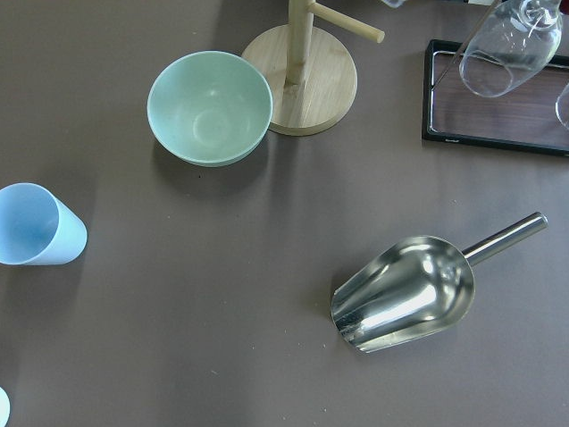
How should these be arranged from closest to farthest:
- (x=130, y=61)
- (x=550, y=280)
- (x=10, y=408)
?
(x=10, y=408)
(x=550, y=280)
(x=130, y=61)

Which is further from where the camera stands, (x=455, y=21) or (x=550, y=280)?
(x=455, y=21)

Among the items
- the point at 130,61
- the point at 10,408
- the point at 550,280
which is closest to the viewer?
the point at 10,408

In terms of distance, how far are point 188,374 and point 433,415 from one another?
0.26m

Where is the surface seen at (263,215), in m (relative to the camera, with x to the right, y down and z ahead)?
(-0.024, 0.003, 0.476)

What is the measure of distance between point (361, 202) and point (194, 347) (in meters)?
0.25

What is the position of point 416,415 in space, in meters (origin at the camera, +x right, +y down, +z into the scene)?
(0.137, 0.210, 0.428)

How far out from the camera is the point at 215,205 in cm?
47.8

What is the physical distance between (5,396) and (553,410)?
568 mm

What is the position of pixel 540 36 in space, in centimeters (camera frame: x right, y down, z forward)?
(25.6, -17.7, 41.0)

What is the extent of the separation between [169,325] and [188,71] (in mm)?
283

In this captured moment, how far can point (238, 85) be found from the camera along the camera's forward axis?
0.48 m

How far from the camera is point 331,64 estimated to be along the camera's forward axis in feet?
1.69

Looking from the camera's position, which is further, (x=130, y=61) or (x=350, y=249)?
(x=130, y=61)

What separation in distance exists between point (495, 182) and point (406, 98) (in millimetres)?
148

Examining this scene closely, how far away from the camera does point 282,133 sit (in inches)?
19.73

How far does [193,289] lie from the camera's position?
0.45 m

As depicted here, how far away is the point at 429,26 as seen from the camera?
547 millimetres

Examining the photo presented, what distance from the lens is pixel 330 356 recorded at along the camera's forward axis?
0.44 metres

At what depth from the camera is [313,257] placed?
466 mm

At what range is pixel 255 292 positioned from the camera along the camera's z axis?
0.45 meters

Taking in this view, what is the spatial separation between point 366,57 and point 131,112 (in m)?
0.30

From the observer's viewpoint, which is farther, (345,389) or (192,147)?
(192,147)
